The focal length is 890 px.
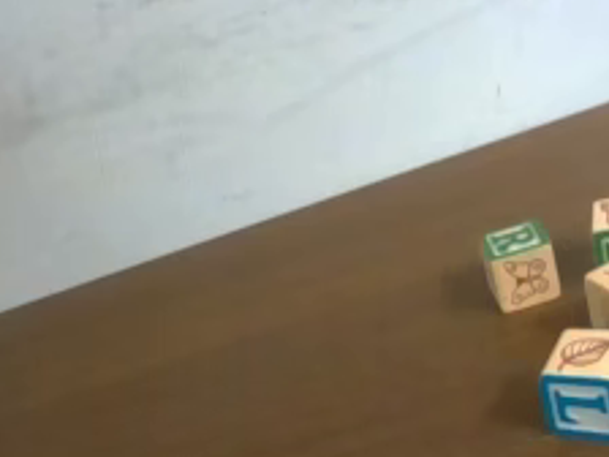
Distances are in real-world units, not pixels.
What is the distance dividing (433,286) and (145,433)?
17.3cm

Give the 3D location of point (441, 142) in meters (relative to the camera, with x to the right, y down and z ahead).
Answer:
(0.094, -0.057, 0.623)

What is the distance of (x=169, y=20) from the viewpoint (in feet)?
1.880

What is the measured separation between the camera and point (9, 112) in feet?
1.927

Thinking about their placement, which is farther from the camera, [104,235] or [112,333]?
[104,235]

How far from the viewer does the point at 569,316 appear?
0.418 m

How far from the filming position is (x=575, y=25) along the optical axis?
599 millimetres

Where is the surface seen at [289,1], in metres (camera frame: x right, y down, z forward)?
(-0.010, -0.141, 0.575)

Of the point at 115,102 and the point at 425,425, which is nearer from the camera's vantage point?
the point at 425,425

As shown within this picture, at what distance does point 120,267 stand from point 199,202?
3.03 inches

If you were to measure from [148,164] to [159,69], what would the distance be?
65mm

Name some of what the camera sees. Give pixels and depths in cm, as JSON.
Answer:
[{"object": "bold green-framed letter", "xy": [515, 240], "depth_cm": 43.4}, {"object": "blue-faced block", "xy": [594, 384], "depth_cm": 32.9}]

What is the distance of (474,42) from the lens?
0.597 m

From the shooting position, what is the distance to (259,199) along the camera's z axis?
628 millimetres

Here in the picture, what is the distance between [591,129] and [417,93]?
11.5cm

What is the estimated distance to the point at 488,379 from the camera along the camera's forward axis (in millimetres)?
396

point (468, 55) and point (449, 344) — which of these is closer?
point (449, 344)

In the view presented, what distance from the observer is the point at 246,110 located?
601mm
